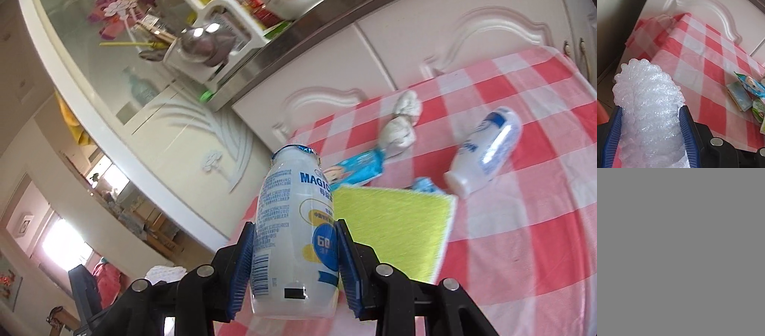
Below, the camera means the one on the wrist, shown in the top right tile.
Of pixel [659, 2] and pixel [755, 107], which has the smaller depth? -> pixel [755, 107]
Of pixel [690, 125] and pixel [666, 10], which has the smaller depth? -> pixel [690, 125]
Of pixel [715, 76] and pixel [652, 158], which has the smaller depth? -> pixel [652, 158]
Pixel [668, 25] is how far from the camera (cm)? -> ~50.2 centimetres
Measure how far pixel [652, 158] and pixel [659, 2] are from each other. [cm] -> ~50.4 centimetres
